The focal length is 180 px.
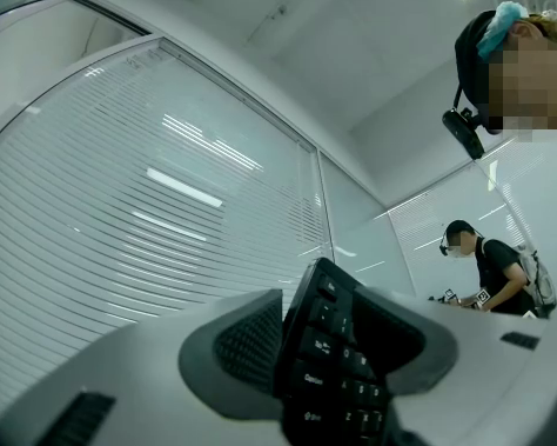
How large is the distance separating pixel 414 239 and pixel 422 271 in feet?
1.086

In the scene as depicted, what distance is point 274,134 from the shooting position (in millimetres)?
997

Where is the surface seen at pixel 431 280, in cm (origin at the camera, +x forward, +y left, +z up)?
(124.4, -137.8, -58.2)

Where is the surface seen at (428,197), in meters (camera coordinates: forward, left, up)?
(1.421, -1.537, 0.244)

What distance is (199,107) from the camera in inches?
26.99

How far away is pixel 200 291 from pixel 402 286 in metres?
1.434

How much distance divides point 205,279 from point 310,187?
735mm

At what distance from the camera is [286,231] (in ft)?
2.343

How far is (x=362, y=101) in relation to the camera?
1.963 m

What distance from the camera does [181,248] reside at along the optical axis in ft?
1.474

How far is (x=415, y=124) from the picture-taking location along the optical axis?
160.0cm

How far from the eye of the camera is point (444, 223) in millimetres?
1250

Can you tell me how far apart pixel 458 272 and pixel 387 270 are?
2.650 feet

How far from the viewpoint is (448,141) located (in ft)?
4.180

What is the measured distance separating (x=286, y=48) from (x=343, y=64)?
0.740 metres

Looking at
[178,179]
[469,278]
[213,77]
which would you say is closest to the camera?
[178,179]

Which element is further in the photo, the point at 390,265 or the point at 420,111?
the point at 420,111

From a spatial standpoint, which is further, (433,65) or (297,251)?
(433,65)

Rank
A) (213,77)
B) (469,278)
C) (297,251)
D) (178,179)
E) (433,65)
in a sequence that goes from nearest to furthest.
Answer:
(178,179), (297,251), (213,77), (469,278), (433,65)

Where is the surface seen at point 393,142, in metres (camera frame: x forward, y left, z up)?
(1.819, -1.435, 1.021)

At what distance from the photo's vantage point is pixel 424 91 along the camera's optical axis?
1500 mm

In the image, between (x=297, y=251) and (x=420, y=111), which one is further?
(x=420, y=111)

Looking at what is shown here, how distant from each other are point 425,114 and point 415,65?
2.617 feet
